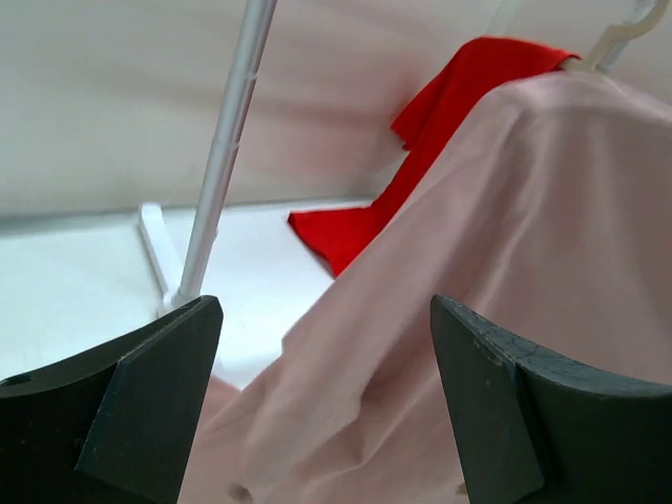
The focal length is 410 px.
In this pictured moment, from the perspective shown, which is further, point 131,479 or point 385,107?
point 385,107

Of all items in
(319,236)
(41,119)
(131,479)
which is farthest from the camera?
(319,236)

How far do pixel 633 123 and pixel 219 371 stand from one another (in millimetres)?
430

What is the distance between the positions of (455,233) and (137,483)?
161 mm

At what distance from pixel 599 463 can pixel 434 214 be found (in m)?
0.154

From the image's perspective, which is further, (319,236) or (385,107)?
(385,107)

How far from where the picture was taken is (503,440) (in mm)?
84

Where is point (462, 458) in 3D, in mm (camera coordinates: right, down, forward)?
(34, 56, 113)

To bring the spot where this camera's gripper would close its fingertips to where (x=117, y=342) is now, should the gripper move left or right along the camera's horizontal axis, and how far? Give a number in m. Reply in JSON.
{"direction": "left", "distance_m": 0.047}

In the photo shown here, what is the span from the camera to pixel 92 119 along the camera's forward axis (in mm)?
500

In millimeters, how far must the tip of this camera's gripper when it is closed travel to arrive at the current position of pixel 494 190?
103

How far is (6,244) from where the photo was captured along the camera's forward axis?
1.629 feet

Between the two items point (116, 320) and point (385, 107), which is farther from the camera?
point (385, 107)

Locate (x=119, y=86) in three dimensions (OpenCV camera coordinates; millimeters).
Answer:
(-264, -206, 489)

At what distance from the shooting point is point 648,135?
18.3 cm

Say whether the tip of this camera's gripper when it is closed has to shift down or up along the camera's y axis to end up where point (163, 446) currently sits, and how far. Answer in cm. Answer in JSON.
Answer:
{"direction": "down", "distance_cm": 3.1}

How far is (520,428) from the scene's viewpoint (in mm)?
76

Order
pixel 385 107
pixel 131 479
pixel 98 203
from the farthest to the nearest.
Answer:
pixel 385 107
pixel 98 203
pixel 131 479

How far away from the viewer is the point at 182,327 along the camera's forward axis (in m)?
0.113

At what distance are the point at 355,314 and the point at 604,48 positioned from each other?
52.4 centimetres

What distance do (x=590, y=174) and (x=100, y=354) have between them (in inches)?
8.26

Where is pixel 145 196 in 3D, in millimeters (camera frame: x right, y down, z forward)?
(-293, -93, 619)

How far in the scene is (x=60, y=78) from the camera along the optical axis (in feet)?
1.476

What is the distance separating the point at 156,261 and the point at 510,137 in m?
0.476

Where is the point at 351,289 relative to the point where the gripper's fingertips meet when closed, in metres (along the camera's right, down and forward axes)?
(0.012, 0.001, 0.071)

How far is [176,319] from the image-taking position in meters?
0.115

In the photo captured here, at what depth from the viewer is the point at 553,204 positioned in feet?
0.645
